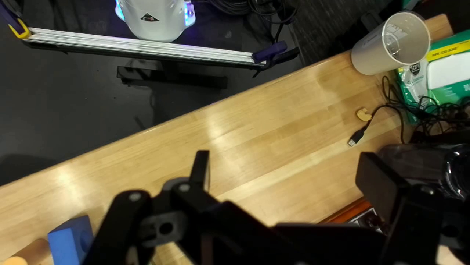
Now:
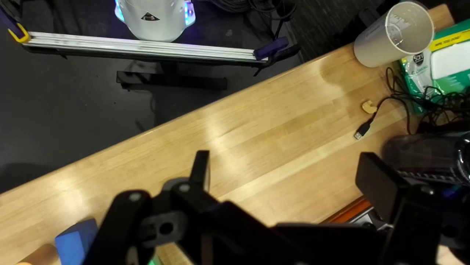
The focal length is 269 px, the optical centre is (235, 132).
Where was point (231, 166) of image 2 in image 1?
[224, 168]
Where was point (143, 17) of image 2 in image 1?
[142, 18]
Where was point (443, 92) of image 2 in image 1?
[438, 103]
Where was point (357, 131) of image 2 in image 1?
[351, 138]
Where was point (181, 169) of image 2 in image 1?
[175, 170]
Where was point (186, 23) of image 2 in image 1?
[186, 23]
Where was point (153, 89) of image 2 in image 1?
[153, 86]
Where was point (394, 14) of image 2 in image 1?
[392, 23]
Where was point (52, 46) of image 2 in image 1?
[52, 42]
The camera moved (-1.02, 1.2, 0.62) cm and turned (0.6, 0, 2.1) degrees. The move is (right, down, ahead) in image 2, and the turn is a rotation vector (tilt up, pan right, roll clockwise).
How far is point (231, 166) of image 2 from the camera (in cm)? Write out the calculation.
Same point in image 1: (224, 168)
Lens distortion: small
Corrected for the turn = (224, 168) rotated by (-0.6, 0, -2.1) degrees = (225, 171)
Disparity in x = 225 − 231 = -6 px, too small to triangulate
Estimated depth ≈ 54.4 cm
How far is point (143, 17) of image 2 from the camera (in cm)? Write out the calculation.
Same point in image 1: (142, 18)
Lens distortion: small
Corrected for the turn = (142, 18) rotated by (-0.6, 0, -2.1) degrees = (138, 25)
Disparity in y = 25 − 17 = 8 px, too small to triangulate
Estimated depth ≈ 54.8 cm
